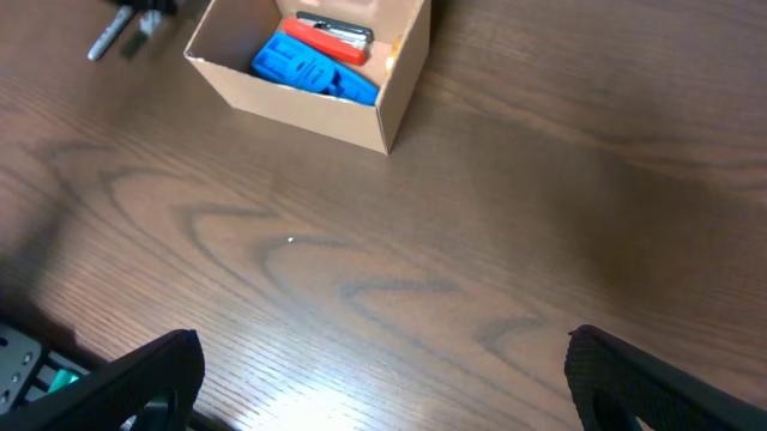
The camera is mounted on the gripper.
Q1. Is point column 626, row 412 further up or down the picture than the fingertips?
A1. Down.

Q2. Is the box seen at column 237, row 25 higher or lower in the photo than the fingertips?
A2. Higher.

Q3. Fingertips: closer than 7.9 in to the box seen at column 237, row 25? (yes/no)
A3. No.

